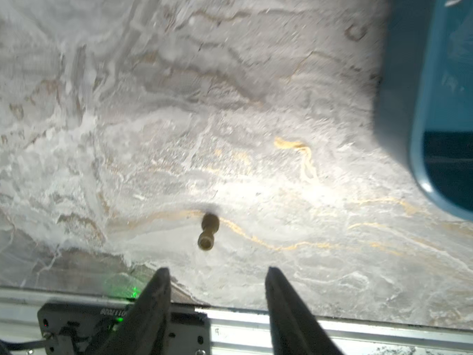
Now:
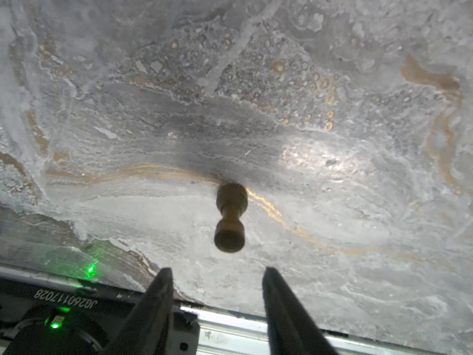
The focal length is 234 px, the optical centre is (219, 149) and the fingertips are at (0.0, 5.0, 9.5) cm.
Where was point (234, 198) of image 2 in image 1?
[209, 222]
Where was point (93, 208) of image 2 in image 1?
[134, 243]
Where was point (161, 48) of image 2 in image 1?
[162, 152]
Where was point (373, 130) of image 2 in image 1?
[273, 173]
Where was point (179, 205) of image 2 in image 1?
[183, 233]
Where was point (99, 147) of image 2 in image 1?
[136, 206]
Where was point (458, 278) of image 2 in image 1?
[363, 256]
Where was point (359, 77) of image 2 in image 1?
[256, 149]
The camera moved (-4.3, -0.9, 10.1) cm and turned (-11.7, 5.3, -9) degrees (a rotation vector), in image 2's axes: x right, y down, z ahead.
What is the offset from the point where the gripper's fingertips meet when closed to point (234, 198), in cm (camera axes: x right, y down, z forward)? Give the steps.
Same point in image 1: (209, 222)
Lens distortion: small
With the camera's turn undone = (209, 222) rotated by (11.7, -5.3, 9) degrees = (181, 169)
Shift in x = 181 − 234 = -53 px
Pixels from centre = 181 − 219 = -38 px
Depth = (focal length × move right − pixels from centre × move ahead) ÷ shift = (234 × (-4.3) − (-38) × 10.1) ÷ (-53) = (-1006.2 − (-383.8)) ÷ (-53) = -622.4 ÷ (-53) = 11.7 cm
Right of the camera ≈ 0.8 cm
Down from the camera ≈ 2.3 cm
From the fingertips = (right, down, depth) − fingertips = (0.8, 2.3, 11.7) − (0.0, 5.0, 9.5) = (0.8, -2.7, 2.2) cm
Between the fingers? no
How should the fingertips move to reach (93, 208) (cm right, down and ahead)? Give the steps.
Same point in image 1: (134, 243)
Lens distortion: small, but non-square pixels can throw off triangulation
Estimated depth ≈ 14.1 cm
Right of the camera ≈ -7.6 cm
Down from the camera ≈ 3.4 cm
From the fingertips = (right, down, depth) − fingertips = (-7.6, 3.4, 14.1) − (0.0, 5.0, 9.5) = (-7.6, -1.6, 4.6) cm
Between the fingers? no
